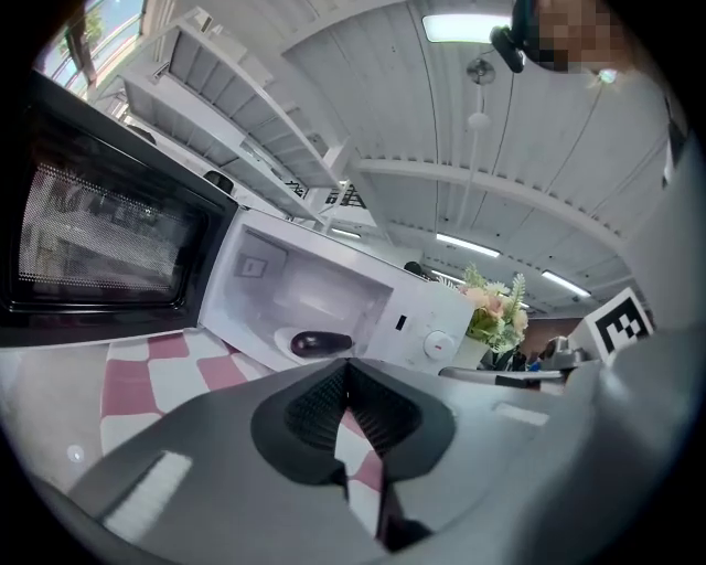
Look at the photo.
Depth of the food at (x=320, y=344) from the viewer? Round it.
0.26 m.

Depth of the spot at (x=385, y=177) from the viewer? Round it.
2.51 m.

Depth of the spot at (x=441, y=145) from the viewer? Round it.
1.51 m.

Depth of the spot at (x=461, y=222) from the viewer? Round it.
2.64 m.

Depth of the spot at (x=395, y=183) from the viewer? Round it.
2.57 m.

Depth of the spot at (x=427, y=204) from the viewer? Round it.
2.71 m.

